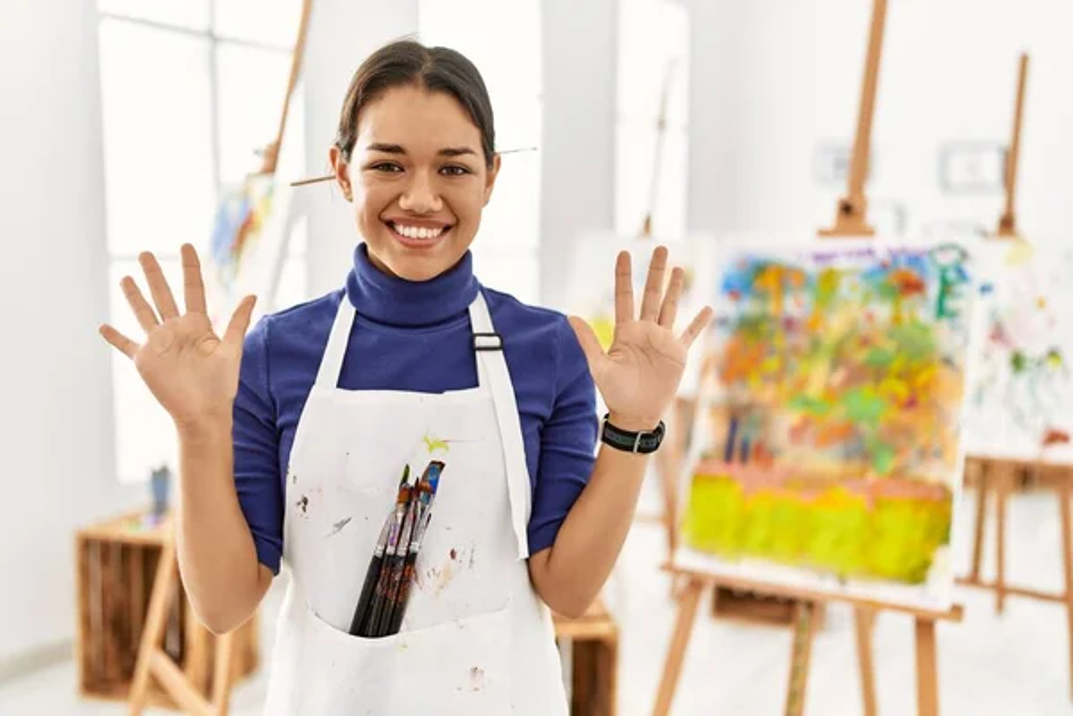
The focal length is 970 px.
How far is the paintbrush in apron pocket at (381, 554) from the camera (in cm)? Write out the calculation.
Edges: (408, 465), (357, 637)
Actual size ≈ 19.4 cm
Size in the image = √((408 - 357)² + (637 - 465)²) = 179 px
Depth = focal length × actual size / size in the image = 970 × 19.4 / 179 = 105.1 cm
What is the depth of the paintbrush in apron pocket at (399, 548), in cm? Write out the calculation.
Edges: (418, 479), (383, 637)
Actual size ≈ 17.5 cm
Size in the image = √((418 - 383)² + (637 - 479)²) = 162 px
Depth = focal length × actual size / size in the image = 970 × 17.5 / 162 = 104.8 cm
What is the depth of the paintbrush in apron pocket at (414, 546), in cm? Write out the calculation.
Edges: (434, 460), (388, 635)
Actual size ≈ 19.7 cm
Size in the image = √((434 - 388)² + (635 - 460)²) = 181 px
Depth = focal length × actual size / size in the image = 970 × 19.7 / 181 = 105.6 cm
